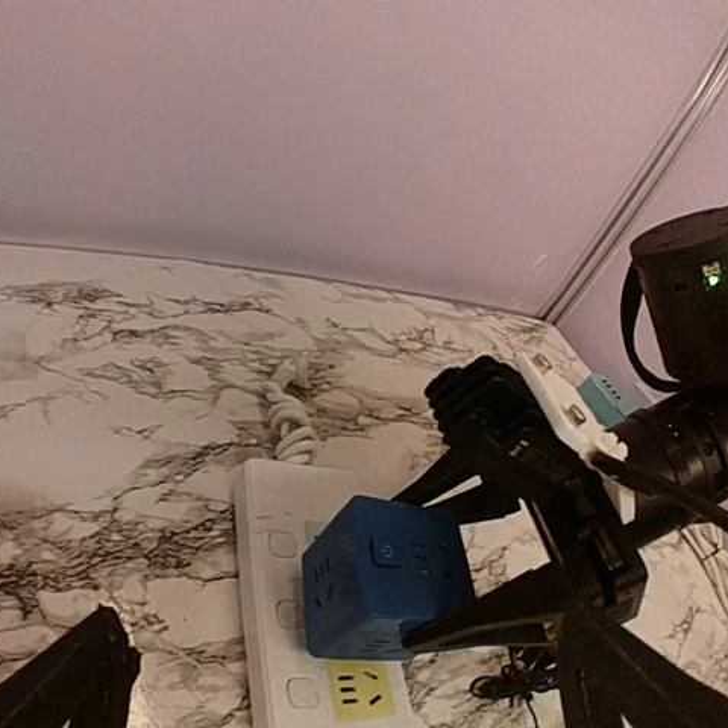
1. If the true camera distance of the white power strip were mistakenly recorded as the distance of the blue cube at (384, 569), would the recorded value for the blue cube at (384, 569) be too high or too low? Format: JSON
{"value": "too high"}
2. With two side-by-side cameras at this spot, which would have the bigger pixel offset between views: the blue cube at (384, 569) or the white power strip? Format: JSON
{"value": "the blue cube"}
